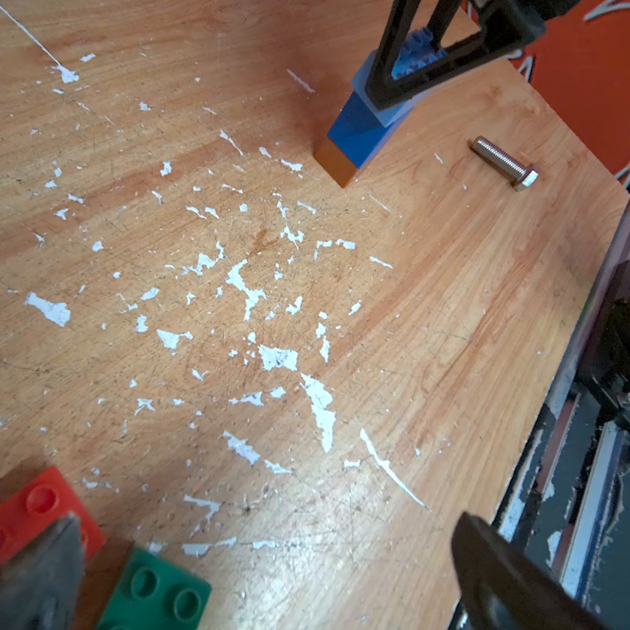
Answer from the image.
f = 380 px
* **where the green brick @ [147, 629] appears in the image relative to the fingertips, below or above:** Below.
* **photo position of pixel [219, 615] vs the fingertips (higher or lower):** Lower.
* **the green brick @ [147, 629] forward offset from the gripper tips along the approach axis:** 0.8 centimetres.
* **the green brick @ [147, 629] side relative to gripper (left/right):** Left.
